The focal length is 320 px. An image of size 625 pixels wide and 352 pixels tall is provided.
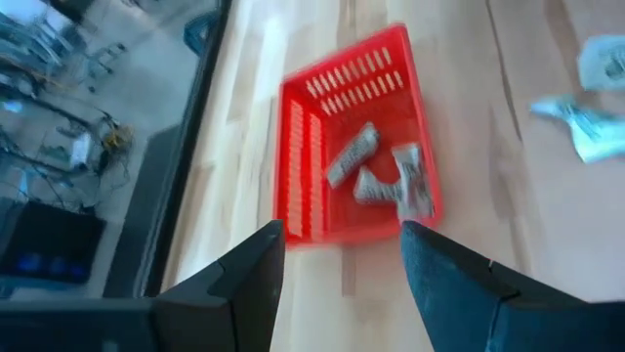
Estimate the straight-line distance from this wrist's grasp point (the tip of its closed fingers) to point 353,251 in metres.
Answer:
0.138

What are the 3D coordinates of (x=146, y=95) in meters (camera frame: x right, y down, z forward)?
(-1.489, -0.739, 2.780)

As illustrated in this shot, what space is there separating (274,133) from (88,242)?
2.446m

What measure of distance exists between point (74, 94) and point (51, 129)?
1.822ft

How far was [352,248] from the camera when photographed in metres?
0.243

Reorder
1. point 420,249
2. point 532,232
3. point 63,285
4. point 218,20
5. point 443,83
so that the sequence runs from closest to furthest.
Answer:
point 420,249, point 532,232, point 443,83, point 218,20, point 63,285

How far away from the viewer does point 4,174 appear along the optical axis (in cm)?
283.6

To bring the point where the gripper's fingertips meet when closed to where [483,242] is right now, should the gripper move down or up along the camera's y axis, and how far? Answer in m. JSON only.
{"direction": "down", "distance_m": 0.021}

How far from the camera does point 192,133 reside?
425 mm

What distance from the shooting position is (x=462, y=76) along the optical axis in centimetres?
24.6

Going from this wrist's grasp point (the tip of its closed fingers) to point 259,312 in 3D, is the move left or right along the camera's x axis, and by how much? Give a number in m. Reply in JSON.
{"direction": "left", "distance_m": 0.023}

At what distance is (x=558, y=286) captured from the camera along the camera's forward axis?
0.168m

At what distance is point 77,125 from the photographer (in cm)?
292.7

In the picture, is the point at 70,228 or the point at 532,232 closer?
the point at 532,232

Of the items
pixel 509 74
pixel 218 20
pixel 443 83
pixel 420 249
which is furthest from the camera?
pixel 218 20

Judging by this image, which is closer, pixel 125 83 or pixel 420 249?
pixel 420 249

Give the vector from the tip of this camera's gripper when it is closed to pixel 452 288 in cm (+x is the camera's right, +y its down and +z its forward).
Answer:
(2.2, 0.7, -3.6)

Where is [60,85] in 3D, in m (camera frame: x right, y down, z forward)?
(-2.700, -0.987, 3.307)

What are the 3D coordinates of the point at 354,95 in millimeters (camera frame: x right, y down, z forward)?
(35, -74, 279)

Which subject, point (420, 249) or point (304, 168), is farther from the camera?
point (304, 168)

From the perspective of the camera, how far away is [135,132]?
2614 millimetres

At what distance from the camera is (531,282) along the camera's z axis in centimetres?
6.5

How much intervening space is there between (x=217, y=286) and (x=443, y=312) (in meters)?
0.054

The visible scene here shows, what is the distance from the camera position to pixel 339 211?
25.8 centimetres

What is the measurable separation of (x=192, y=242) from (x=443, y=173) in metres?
0.271

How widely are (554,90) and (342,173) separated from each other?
155 millimetres

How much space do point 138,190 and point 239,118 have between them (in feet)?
7.125
